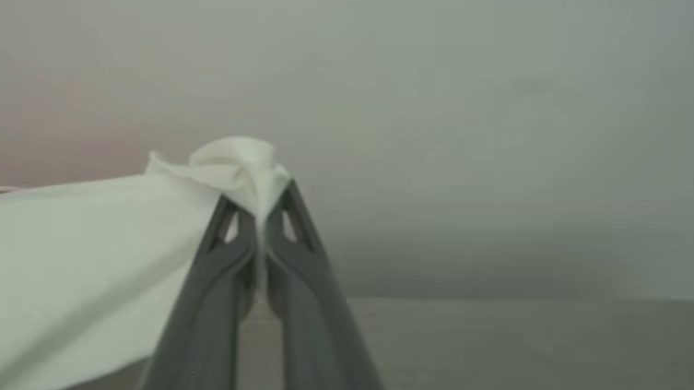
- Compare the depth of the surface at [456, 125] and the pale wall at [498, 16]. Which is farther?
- The surface at [456, 125] sits farther back.
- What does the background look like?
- a plain, pale grey wall
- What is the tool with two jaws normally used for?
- gripping and holding objects
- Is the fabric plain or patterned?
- plain
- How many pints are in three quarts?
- six pints
